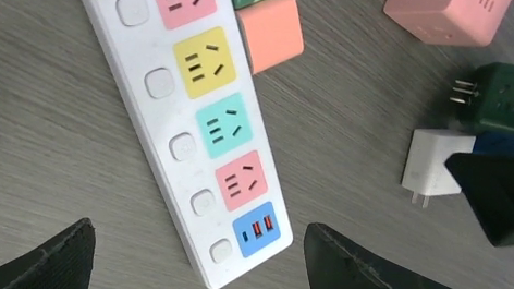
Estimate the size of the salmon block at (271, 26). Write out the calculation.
Real size ~ 4.0 cm
Opposite edges: (264, 0), (281, 62)
Size in the image = sqrt((281 - 264)**2 + (62 - 0)**2) = 64 px
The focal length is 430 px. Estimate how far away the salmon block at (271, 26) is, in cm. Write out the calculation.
Distance = focal length * real size / size in the image = 430 * 4.0 / 64 = 26.9 cm
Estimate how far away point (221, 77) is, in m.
0.261
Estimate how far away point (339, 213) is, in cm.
38.5
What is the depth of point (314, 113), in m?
0.339
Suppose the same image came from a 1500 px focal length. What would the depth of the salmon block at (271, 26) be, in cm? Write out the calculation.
Distance = focal length * real size / size in the image = 1500 * 4.0 / 64 = 93.8 cm
